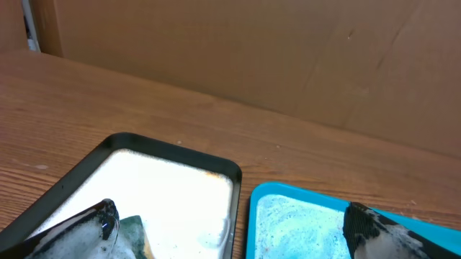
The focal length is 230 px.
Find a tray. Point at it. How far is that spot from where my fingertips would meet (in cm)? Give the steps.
Where the fingertips would meet: at (229, 212), depth ≈ 9.5 cm
Tray: at (171, 184), depth ≈ 30.5 cm
Ahead = object depth - fingertip depth = 30.5 - 9.5 = 21.0 cm
Right of the fingertips ≈ -7.8 cm
Down from the fingertips ≈ 3.7 cm
Distance = √(ahead² + right² + down²) = √(21.0² + (-7.8)² + 3.7²) = 22.7 cm
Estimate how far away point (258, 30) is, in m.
0.531
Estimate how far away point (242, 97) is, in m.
0.623
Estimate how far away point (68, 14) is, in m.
0.566
